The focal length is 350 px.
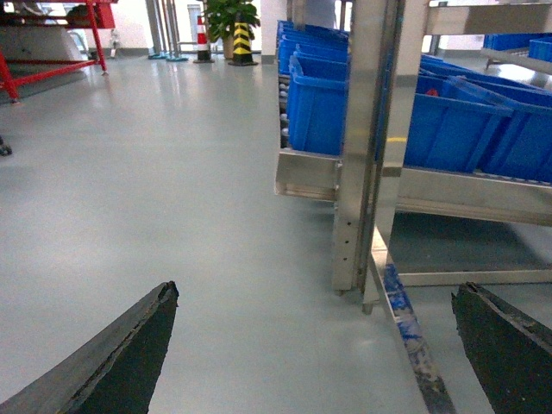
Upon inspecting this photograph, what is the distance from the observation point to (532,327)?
0.078 m

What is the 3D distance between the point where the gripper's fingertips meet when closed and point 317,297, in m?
0.805

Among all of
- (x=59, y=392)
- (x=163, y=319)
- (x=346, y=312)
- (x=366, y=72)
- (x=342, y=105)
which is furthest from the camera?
(x=346, y=312)

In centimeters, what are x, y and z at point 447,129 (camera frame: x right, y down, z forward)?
(36.5, -18.8, 75.9)

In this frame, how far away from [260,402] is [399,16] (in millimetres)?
703

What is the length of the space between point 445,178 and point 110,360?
81.6 centimetres

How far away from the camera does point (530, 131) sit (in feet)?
2.537

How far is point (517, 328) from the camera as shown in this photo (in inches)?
3.03

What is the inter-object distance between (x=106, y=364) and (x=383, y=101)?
0.644 meters

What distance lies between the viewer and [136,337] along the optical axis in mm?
80

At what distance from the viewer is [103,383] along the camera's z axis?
0.070 meters

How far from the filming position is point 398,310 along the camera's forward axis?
0.568 m

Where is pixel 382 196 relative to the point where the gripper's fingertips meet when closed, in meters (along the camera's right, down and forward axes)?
(0.182, -0.058, 0.556)

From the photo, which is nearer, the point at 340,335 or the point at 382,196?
the point at 382,196

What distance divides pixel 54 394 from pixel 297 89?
732 millimetres

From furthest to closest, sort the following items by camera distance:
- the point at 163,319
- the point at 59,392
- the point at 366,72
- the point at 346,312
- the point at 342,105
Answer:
the point at 346,312
the point at 342,105
the point at 366,72
the point at 163,319
the point at 59,392

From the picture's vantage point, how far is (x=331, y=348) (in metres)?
0.748

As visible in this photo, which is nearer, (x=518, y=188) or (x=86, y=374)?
(x=86, y=374)

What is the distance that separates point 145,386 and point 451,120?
2.664 ft

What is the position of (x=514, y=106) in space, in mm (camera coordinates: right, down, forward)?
(505, -236, 744)

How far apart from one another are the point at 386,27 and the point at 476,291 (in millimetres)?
596

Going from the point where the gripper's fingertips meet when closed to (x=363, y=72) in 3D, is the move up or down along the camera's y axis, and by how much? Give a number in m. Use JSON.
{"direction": "up", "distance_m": 0.273}

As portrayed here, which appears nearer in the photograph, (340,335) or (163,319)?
(163,319)

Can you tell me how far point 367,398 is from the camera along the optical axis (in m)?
0.653

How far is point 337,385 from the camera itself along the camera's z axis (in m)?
0.675

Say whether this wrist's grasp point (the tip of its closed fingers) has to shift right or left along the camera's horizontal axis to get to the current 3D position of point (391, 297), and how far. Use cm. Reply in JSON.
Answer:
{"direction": "right", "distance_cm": 18.1}

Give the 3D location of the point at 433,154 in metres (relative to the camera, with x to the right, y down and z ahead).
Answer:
(0.348, -0.138, 0.792)
